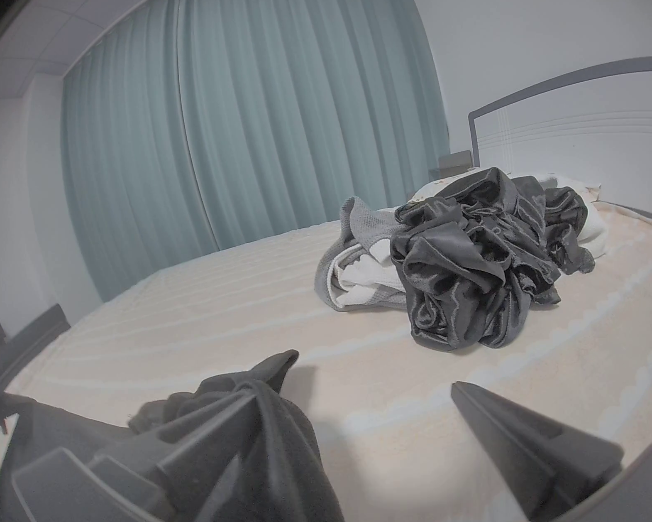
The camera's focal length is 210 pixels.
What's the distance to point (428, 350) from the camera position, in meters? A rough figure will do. Point (428, 350) is at a depth of 0.15 meters.
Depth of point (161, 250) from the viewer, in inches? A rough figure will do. The depth of point (161, 250) is 59 inches.
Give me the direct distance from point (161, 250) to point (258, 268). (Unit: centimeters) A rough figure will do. Point (161, 250) and point (258, 268) are 148 centimeters apart.
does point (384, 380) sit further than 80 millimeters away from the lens Yes
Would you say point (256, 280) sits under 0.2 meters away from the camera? No
